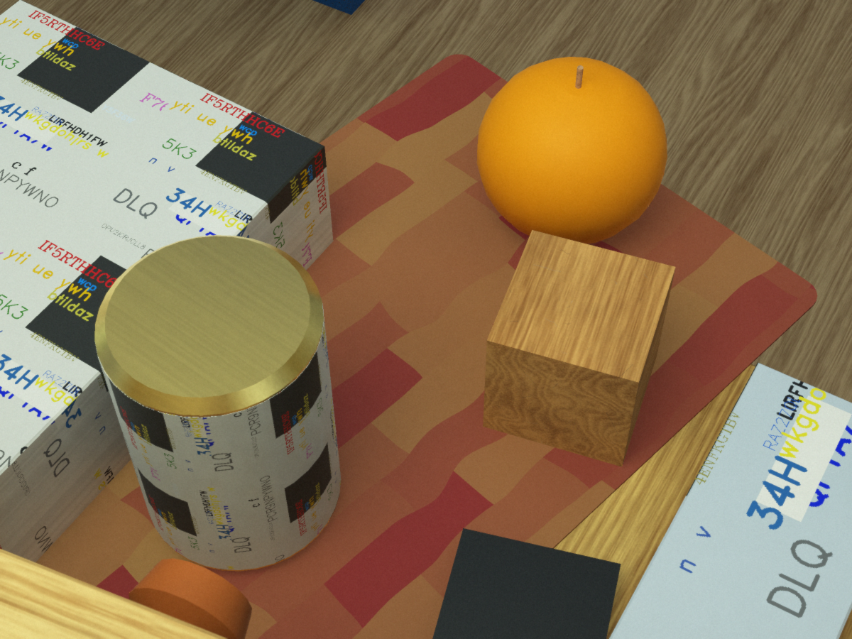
Depth comparison of the can located at column 224, row 398 and the cube located at column 575, row 346: the farther is the cube.
The depth of the surface at column 799, row 629 is 42 centimeters.
The camera sees the surface at column 335, row 395 at a depth of 56 centimeters.
Relative to the camera, the surface at column 101, row 631 sits at a depth of 25 centimeters.
Weighing the surface at column 172, row 307 against the surface at column 299, row 99 for camera distance, the nearer is the surface at column 172, row 307.
Between the surface at column 355, row 407 and the surface at column 289, row 343, the greater distance from the camera belongs to the surface at column 355, row 407.
